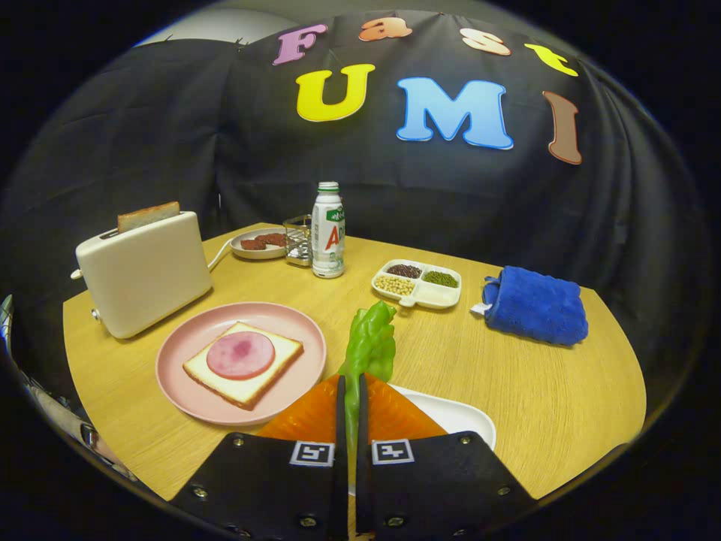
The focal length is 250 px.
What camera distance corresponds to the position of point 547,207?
539 mm

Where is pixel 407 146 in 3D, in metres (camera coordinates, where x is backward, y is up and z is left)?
(-0.661, 0.438, -0.146)

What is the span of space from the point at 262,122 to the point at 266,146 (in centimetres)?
15.6

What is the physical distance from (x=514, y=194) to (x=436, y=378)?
62.1cm

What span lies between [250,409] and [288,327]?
0.141 meters

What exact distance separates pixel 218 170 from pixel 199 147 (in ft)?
0.580

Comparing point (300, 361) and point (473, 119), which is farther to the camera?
point (473, 119)

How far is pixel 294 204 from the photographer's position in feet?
2.920

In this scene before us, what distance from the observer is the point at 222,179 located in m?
0.976

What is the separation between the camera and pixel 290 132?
802mm

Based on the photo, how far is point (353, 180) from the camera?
774 millimetres

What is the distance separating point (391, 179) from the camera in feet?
2.364

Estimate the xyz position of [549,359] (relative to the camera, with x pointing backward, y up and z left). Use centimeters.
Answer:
(-24.2, -13.6, -26.2)

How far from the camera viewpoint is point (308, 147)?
79.5 cm

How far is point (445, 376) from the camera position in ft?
0.826

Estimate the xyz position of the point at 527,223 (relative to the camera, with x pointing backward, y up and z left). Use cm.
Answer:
(-58.4, 16.2, -48.5)

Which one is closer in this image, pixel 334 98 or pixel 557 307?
pixel 557 307

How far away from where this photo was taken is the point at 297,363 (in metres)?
0.244

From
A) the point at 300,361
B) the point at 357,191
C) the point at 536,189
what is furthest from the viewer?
the point at 357,191

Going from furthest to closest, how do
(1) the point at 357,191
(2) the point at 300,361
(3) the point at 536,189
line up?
1. (1) the point at 357,191
2. (3) the point at 536,189
3. (2) the point at 300,361

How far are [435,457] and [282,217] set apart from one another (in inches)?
38.99

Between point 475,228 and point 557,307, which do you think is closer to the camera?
point 557,307

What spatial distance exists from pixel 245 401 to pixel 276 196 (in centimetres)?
91.1
